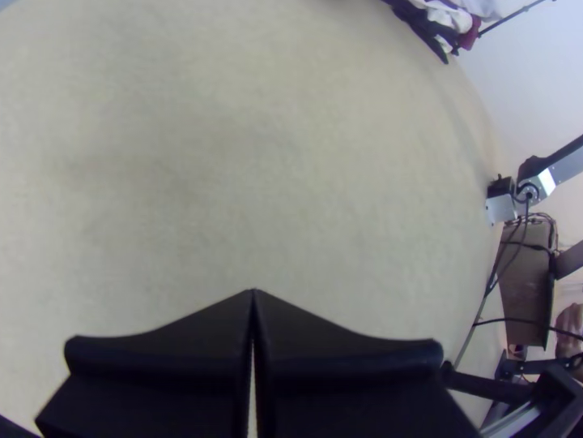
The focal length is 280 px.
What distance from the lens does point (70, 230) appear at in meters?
0.15

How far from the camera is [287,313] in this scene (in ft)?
0.24

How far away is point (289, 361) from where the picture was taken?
0.04 m

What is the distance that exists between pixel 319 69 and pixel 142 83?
0.19 m

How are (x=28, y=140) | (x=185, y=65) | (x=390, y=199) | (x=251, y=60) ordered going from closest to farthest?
1. (x=28, y=140)
2. (x=185, y=65)
3. (x=251, y=60)
4. (x=390, y=199)

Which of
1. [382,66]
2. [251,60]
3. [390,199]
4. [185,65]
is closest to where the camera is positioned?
[185,65]

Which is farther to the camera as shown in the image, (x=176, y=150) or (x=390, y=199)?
(x=390, y=199)

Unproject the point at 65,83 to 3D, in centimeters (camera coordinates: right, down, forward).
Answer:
(-18.4, -11.9, 15.7)

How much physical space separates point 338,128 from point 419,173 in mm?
138

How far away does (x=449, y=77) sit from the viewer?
1.560ft

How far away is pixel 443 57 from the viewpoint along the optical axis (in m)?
0.48

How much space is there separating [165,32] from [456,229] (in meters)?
0.45

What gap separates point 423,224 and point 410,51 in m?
0.32

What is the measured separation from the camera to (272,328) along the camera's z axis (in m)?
0.06

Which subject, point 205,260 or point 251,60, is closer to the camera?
point 205,260

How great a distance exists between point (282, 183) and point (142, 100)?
138mm

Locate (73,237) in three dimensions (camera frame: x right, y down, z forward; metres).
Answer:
(-0.153, 0.012, 0.153)

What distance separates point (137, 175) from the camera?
18.2 centimetres

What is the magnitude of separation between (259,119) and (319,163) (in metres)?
0.07

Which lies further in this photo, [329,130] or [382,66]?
[382,66]

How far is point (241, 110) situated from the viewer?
230 mm

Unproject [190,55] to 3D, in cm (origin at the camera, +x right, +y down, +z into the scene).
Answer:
(-8.8, -15.3, 21.5)

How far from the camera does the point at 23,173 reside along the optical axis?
136 millimetres
